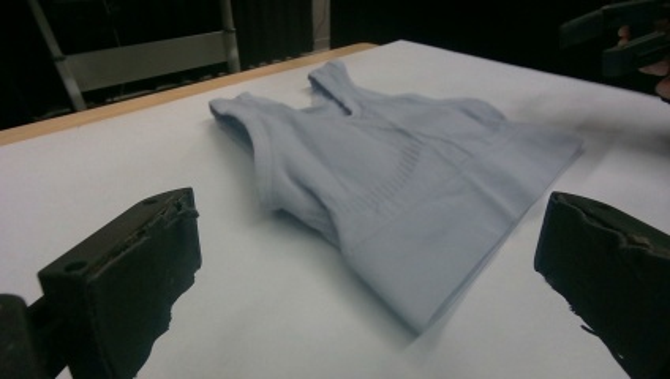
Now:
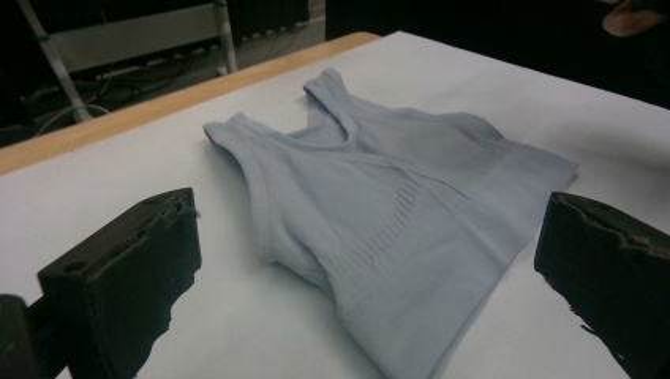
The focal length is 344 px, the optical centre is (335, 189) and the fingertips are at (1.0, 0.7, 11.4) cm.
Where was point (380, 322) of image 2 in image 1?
[385, 259]
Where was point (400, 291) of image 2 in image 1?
[406, 233]
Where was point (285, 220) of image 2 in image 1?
[288, 167]
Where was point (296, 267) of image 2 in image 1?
[299, 212]
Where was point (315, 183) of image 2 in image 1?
[319, 139]
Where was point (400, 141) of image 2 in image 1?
[403, 117]
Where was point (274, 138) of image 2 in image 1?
[279, 106]
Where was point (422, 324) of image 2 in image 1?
[429, 264]
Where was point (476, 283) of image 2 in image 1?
[484, 233]
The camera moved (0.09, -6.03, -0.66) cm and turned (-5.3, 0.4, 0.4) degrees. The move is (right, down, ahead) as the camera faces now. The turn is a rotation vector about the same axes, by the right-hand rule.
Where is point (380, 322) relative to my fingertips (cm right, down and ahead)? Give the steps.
Same point in image 1: (385, 259)
Lens distortion: small
Without the rotation = (385, 259) rotated by (5.3, -0.4, -0.4) degrees = (382, 226)
Disparity in y = 226 - 322 = -96 px
Pixels from centre = 226 - 189 = 37 px
Depth = (focal length × move down - pixels from centre × move ahead) / disparity = (344 × (-6.03) - 37 × (-0.66)) / (-96) = (-2074.32 - (-24.42)) / (-96) = -2049.9 / (-96) = 21.4 cm
Right of the camera = (x - centre x) × depth / focal length = (380 - 335) × 21.4 / 344 = 2.8 cm
Down from the camera = (y - centre y) × depth / focal length = (322 - 189) × 21.4 / 344 = 8.3 cm
From the fingertips = (right, down, depth) - fingertips = (2.8, 8.3, 21.4) - (1.0, 0.7, 11.4) = (1.8, 7.6, 10.0) cm
Between the fingers? no
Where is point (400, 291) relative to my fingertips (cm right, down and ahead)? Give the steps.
Same point in image 1: (406, 233)
Lens distortion: small
Without the rotation = (406, 233) rotated by (5.3, -0.4, -0.4) degrees = (403, 200)
Disparity in y = 200 - 291 = -91 px
Pixels from centre = 200 - 189 = 11 px
Depth = (focal length × move down - pixels from centre × move ahead) / disparity = (344 × (-6.03) - 11 × (-0.66)) / (-91) = (-2074.32 - (-7.26)) / (-91) = -2067.06 / (-91) = 22.7 cm
Right of the camera = (x - centre x) × depth / focal length = (400 - 335) × 22.7 / 344 = 4.3 cm
Down from the camera = (y - centre y) × depth / focal length = (291 - 189) × 22.7 / 344 = 6.7 cm
From the fingertips = (right, down, depth) - fingertips = (4.3, 6.7, 22.7) - (1.0, 0.7, 11.4) = (3.3, 6.0, 11.3) cm
Between the fingers? no
